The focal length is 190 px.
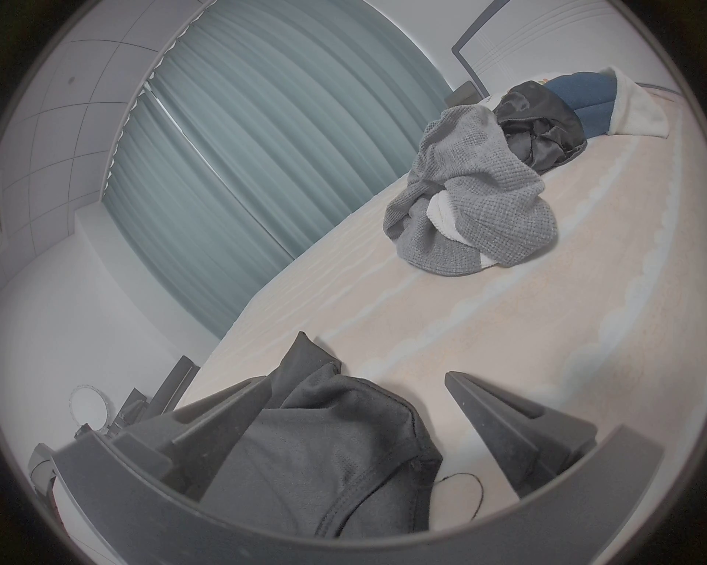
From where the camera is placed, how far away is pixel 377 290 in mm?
222

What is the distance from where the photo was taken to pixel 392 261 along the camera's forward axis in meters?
0.249

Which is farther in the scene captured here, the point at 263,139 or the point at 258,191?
the point at 258,191

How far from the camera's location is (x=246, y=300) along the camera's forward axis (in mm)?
1767

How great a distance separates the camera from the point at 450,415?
0.262ft

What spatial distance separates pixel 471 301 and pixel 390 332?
70 mm

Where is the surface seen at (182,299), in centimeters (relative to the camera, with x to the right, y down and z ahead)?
(-205.8, 19.7, 181.8)

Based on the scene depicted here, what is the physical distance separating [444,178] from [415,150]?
1257 mm

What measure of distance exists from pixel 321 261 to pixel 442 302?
45.6 centimetres

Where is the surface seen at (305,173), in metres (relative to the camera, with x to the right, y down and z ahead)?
(-0.330, -0.760, 1.193)

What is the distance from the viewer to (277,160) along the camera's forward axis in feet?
3.749

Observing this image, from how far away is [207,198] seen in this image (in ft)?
4.131

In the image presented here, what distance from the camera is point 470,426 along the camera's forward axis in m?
0.069

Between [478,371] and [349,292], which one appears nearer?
[478,371]

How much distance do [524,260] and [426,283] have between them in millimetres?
87

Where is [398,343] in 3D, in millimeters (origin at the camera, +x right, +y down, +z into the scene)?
(35, 47, 143)

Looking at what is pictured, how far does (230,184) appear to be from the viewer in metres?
1.212

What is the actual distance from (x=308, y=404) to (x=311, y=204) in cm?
137.7

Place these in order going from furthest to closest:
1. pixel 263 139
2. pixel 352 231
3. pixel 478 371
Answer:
pixel 263 139 > pixel 352 231 > pixel 478 371

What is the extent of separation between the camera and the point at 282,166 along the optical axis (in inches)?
45.73

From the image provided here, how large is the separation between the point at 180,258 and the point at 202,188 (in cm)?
82.2

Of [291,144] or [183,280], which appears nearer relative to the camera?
[291,144]

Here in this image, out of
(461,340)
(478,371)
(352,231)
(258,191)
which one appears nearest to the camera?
(478,371)
